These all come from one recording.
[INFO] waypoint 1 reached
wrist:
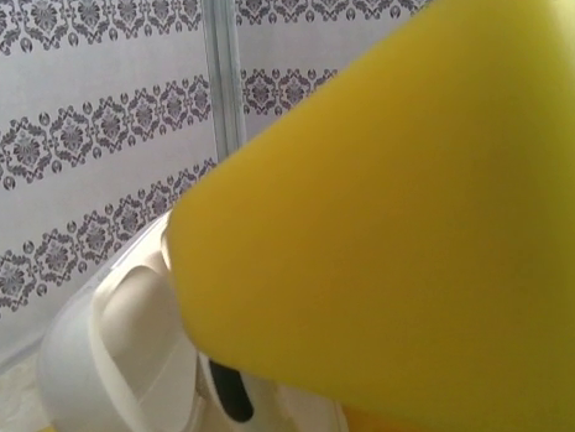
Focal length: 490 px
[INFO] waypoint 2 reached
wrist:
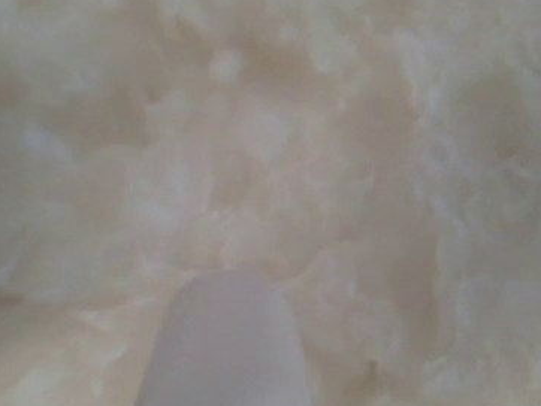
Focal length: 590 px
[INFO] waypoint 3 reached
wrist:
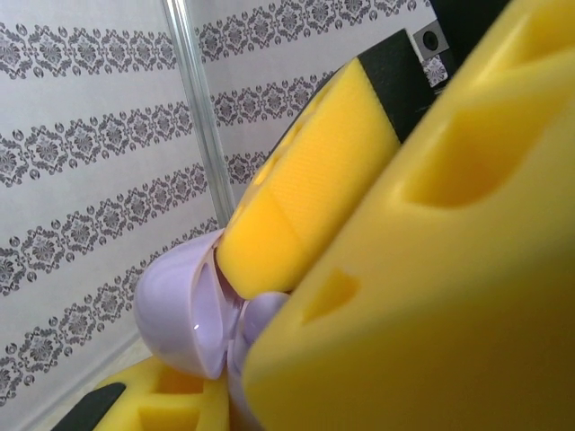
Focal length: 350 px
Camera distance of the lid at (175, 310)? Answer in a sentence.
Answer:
The depth is 6 centimetres.
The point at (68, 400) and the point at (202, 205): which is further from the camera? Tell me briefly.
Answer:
The point at (202, 205), I'd say.
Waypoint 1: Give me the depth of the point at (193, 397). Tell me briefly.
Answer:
6 centimetres, roughly.
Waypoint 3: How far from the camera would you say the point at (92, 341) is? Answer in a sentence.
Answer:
It's about 58 centimetres away.
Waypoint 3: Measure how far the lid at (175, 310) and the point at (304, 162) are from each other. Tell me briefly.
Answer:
Around 4 centimetres, point to point.
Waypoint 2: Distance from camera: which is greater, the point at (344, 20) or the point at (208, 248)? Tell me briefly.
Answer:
Farther: the point at (344, 20)
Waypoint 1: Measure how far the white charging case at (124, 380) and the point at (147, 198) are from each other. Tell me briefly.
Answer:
~66 centimetres
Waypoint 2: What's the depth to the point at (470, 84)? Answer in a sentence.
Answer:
The depth is 30 centimetres.
